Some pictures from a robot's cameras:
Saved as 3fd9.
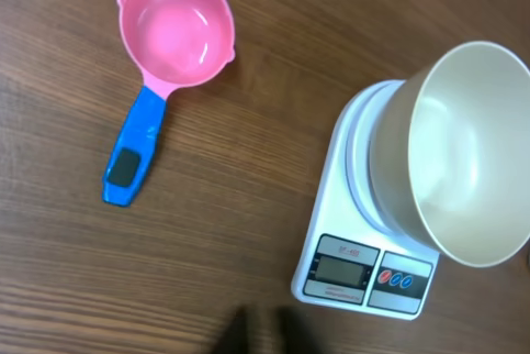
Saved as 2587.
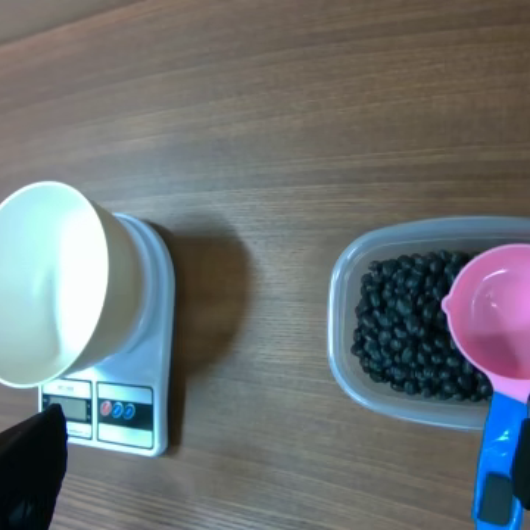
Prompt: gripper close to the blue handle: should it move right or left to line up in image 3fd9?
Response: left

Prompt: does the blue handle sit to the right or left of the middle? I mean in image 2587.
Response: right

